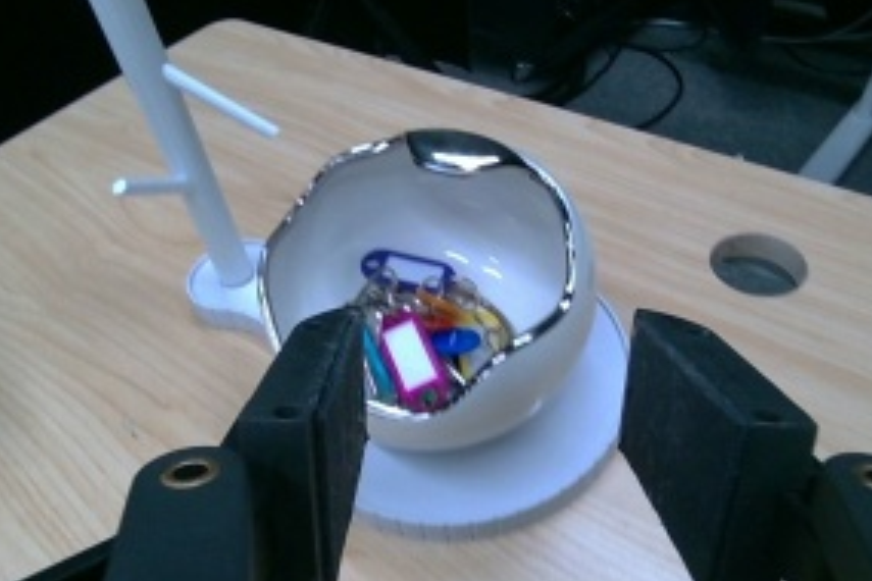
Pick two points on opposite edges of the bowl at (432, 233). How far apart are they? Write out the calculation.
Real size ≈ 13.5 cm
Opposite edges: (320, 171), (549, 393)
Size in pixels = √((549 − 320)² + (393 − 171)²) = 319 px
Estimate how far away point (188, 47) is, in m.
0.607
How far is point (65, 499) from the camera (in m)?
0.314
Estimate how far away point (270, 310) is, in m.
0.268
